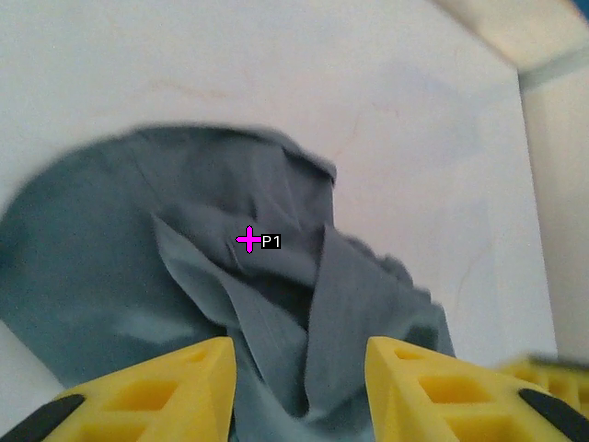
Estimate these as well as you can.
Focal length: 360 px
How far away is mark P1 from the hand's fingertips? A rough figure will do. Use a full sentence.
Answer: The distance from the fingertips to mark P1 is 14 cm.
